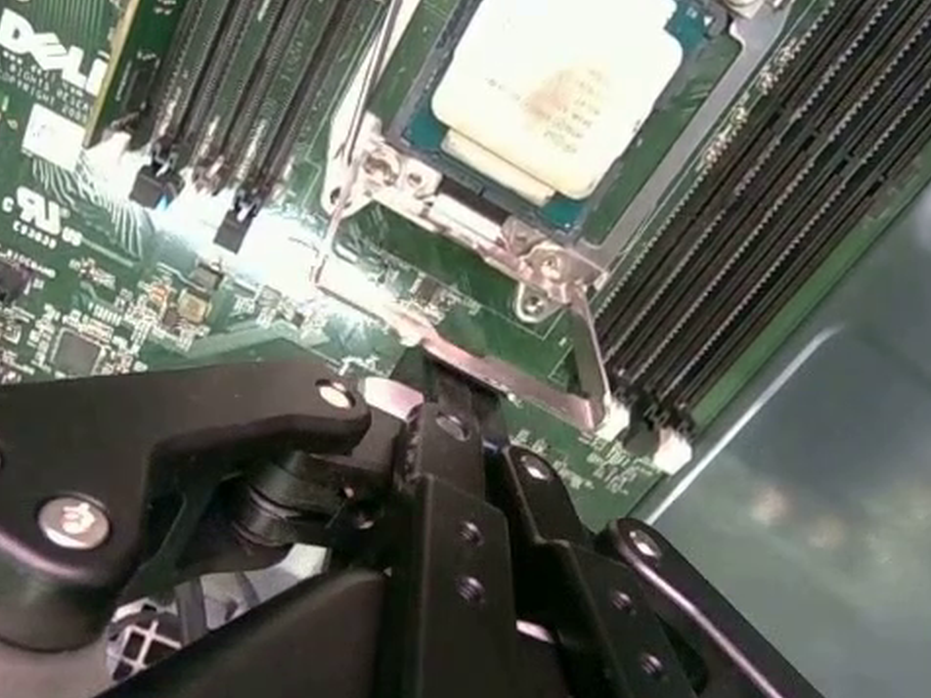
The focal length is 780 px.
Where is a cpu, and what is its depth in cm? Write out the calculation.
Pixel: (577, 61)
Endpoints: (472, 20), (643, 122)
Size in the image = √((643 - 472)² + (122 - 20)²) = 199 px
Physical size ≈ 4.4 cm
Distance from the camera = focal length × physical size / size in the image = 780 × 4.4 / 199 = 17.2 cm
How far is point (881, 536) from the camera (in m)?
0.154
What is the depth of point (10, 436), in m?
0.077
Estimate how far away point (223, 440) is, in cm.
9.7
